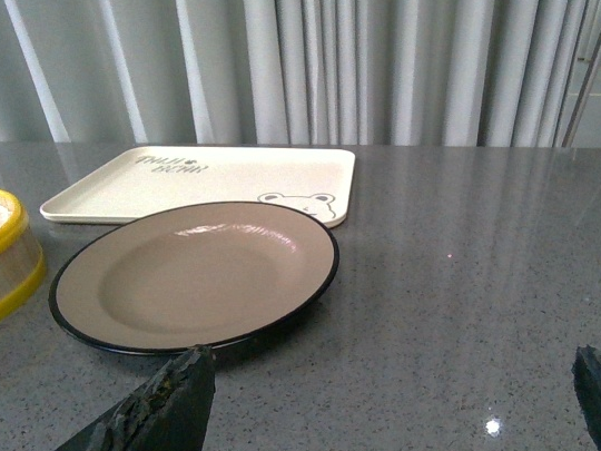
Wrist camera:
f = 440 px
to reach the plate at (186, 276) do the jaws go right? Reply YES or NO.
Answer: NO.
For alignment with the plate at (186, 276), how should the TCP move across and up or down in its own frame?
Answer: You'd move 15.4 centimeters left and 14.1 centimeters down.
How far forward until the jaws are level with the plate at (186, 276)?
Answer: Around 25.7 centimeters forward.
